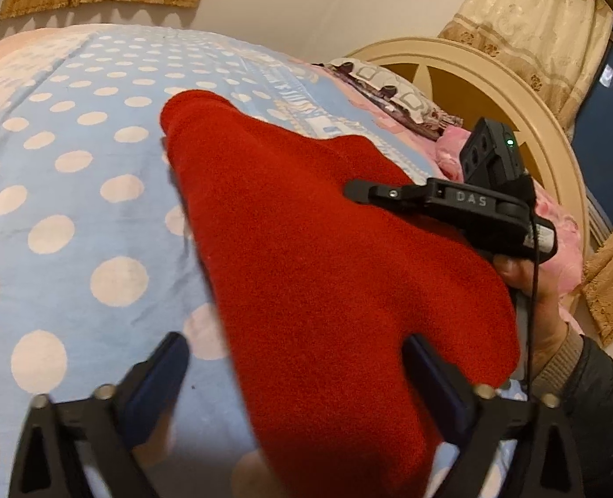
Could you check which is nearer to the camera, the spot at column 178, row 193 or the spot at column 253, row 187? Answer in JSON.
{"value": "spot at column 253, row 187"}
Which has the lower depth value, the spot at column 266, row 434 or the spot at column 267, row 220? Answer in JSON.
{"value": "spot at column 266, row 434"}
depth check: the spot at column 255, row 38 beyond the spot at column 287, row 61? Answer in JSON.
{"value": true}
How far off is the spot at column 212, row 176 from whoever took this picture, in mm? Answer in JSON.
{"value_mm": 137}
